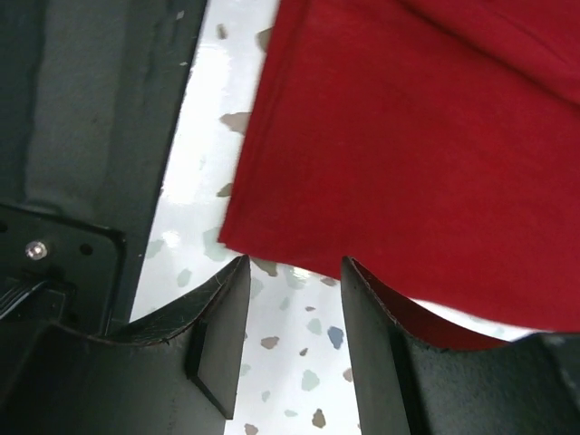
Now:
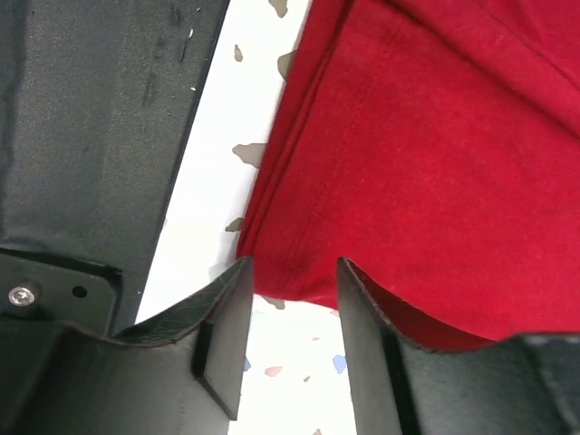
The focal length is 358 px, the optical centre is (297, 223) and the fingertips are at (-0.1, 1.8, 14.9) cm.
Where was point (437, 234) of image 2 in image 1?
[422, 197]
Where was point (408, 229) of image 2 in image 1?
[392, 192]
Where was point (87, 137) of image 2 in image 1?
[95, 108]
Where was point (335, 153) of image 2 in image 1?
[313, 116]
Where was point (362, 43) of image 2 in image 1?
[329, 12]
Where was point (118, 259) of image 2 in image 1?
[122, 223]
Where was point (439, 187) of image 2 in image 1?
[419, 148]
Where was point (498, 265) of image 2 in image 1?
[489, 231]
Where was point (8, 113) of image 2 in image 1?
[30, 90]
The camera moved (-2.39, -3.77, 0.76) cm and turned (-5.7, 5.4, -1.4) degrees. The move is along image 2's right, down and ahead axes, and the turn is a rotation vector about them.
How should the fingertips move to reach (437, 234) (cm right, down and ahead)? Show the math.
Same point in image 1: (422, 197)
Lens distortion: small
Without the rotation = (422, 197) rotated by (5.7, -5.4, 1.4) degrees = (387, 165)
Parallax in y = 165 - 234 = -69 px
Pixels from centre = 165 - 223 = -58 px
Depth = (focal length * move down - pixels from centre * move ahead) / parallax = (358 * (-3.77) - (-58) * 0.76) / (-69) = (-1349.66 - (-44.08)) / (-69) = -1305.58 / (-69) = 18.9 cm
Right of the camera = (x - centre x) * depth / focal length = (437 - 297) * 18.9 / 358 = 7.4 cm
Down from the camera = (y - centre y) * depth / focal length = (234 - 223) * 18.9 / 358 = 0.6 cm
From the fingertips = (right, down, depth) - fingertips = (7.4, 0.6, 18.9) - (-0.1, 1.8, 14.9) = (7.5, -1.2, 4.0) cm
Between the fingers? no
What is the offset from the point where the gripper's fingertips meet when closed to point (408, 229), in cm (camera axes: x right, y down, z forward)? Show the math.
Same point in image 1: (392, 192)
Lens distortion: small
Without the rotation = (392, 192) rotated by (5.7, -5.4, 1.4) degrees = (359, 159)
Parallax in y = 159 - 229 = -70 px
Pixels from centre = 159 - 223 = -64 px
Depth = (focal length * move down - pixels from centre * move ahead) / parallax = (358 * (-3.77) - (-64) * 0.76) / (-70) = (-1349.66 - (-48.64)) / (-70) = -1301.02 / (-70) = 18.6 cm
Right of the camera = (x - centre x) * depth / focal length = (408 - 297) * 18.6 / 358 = 5.8 cm
Down from the camera = (y - centre y) * depth / focal length = (229 - 223) * 18.6 / 358 = 0.3 cm
From the fingertips = (right, down, depth) - fingertips = (5.8, 0.3, 18.6) - (-0.1, 1.8, 14.9) = (5.9, -1.5, 3.7) cm
Between the fingers? no
